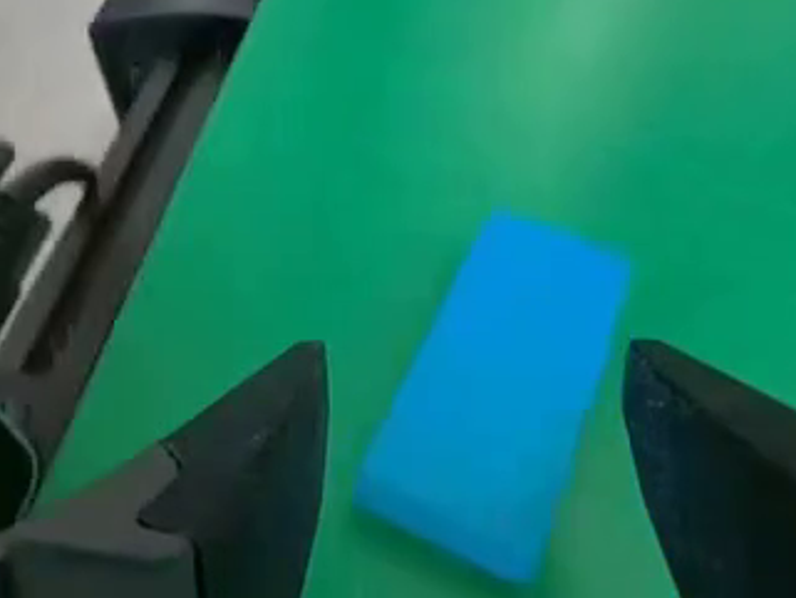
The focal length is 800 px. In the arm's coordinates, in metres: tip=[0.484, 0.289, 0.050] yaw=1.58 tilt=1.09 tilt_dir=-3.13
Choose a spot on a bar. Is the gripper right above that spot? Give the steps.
Bar: at (497, 393)
Going straight down, the gripper lands at: (465, 447)
Error right in the image ~ 0.006 m
Error up in the image ~ 0.010 m
Image right, in the arm's axes = (cos(yaw), sin(yaw)) = (cos(1.58), sin(1.58)) = (-0.009, 1.000)
Image up, in the arm's axes = (-sin(yaw), cos(yaw)) = (-1.000, -0.009)
Move = error right * image right + error up * image up = 0.006 * (-0.009, 1.000) + 0.010 * (-1.000, -0.009) = (-0.010, 0.006) m
Goal = tip + move = (0.484, 0.289) + (-0.010, 0.006) = (0.474, 0.295) m
Length of the move = sqrt((-0.010)**2 + 0.006**2) = 0.012 m
Lined up (within 0.02 m)? 0.012 < 0.02, so yes
